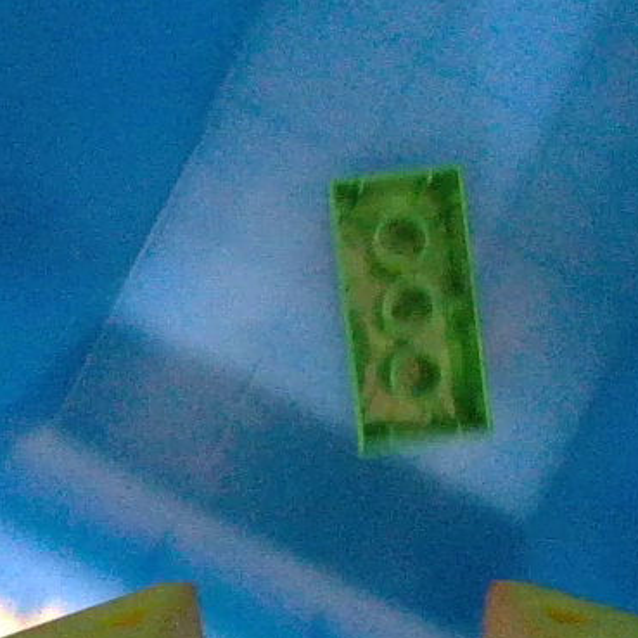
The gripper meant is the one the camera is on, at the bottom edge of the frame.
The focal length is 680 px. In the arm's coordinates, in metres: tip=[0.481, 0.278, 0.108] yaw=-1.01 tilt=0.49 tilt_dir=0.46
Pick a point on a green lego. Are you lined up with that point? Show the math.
Green lego: pixel (401, 223)
Going straight down, the gripper lands at: (324, 503)
Error right in the picture ≈ 0.019 m
Error up in the picture ≈ 0.070 m
Picture right, in the arm's axes = (cos(yaw), sin(yaw)) = (cos(-1.01), sin(-1.01)) = (0.532, -0.847)
Picture up, in the arm's axes = (-sin(yaw), cos(yaw)) = (0.847, 0.532)
Move = error right × picture right + error up × picture up = 0.019 × (0.532, -0.847) + 0.070 × (0.847, 0.532) = (0.069, 0.021) m
New position = tip + move = (0.481, 0.278) + (0.069, 0.021) = (0.550, 0.299) m
Distance to move = √(0.069² + 0.021²) = 0.072 m
Lined up (within 0.02 m)? 0.072 ≥ 0.02, so no
